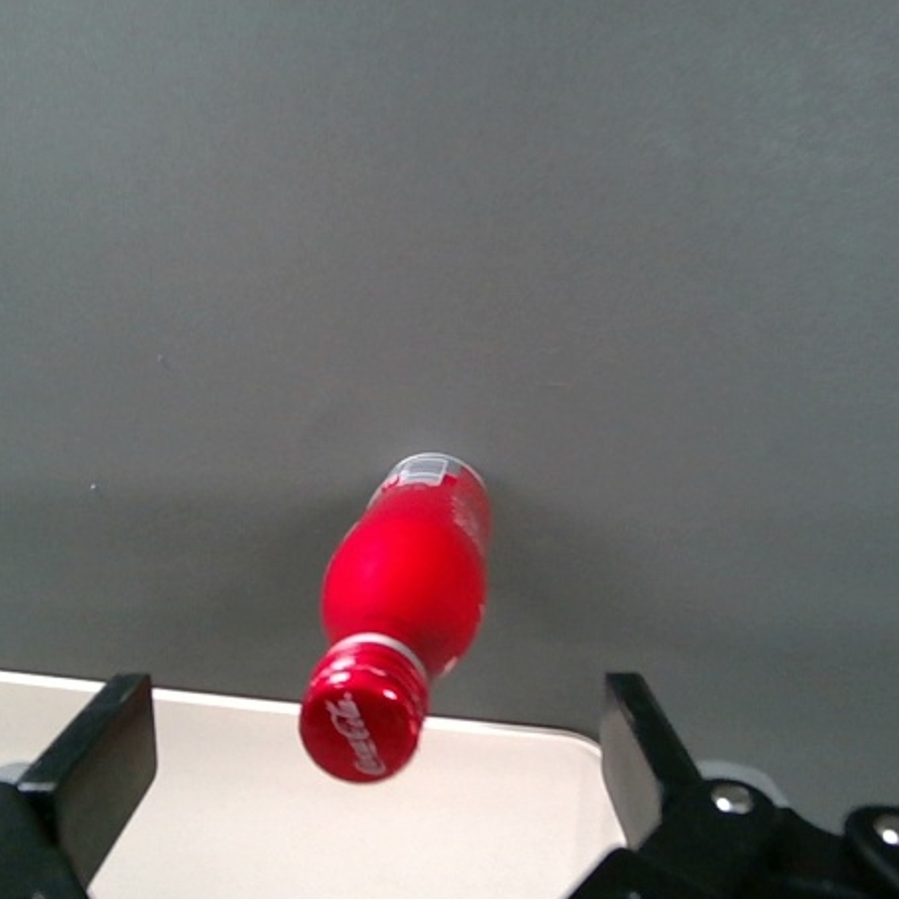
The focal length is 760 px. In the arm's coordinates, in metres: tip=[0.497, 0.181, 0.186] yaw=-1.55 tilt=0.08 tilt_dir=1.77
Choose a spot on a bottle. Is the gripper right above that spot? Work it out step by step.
Bottle: pixel (402, 591)
Spot straight below the gripper: (390, 619)
Gap right in the picture: about 0.001 m
Gap up in the picture: about 0.001 m
Picture right, in the arm's axes = (cos(yaw), sin(yaw)) = (cos(-1.55), sin(-1.55)) = (0.021, -1.000)
Picture up, in the arm's axes = (-sin(yaw), cos(yaw)) = (1.000, 0.021)
Move = gap right * picture right + gap up * picture up = 0.001 * (0.021, -1.000) + 0.001 * (1.000, 0.021) = (0.001, -0.001) m
Target = tip + move = (0.497, 0.181) + (0.001, -0.001) = (0.498, 0.180) m
Length of the move = sqrt(0.001^2 + (-0.001)^2) = 0.001 m
Lined up (within 0.02 m)? 0.001 < 0.02, so yes
